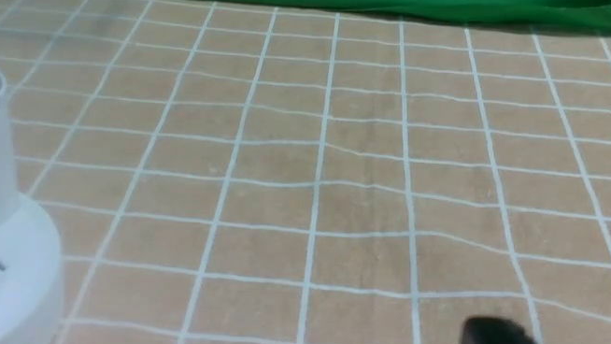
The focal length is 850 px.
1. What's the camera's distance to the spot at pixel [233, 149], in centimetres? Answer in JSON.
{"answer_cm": 48.6}
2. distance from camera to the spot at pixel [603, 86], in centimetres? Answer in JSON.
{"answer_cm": 57.3}
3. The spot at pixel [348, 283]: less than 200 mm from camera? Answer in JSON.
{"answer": false}
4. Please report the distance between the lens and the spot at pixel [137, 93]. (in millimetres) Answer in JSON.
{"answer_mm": 535}
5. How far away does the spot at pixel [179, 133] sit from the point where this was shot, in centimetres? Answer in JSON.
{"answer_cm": 49.7}
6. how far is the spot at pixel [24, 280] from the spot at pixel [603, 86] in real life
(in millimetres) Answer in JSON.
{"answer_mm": 403}
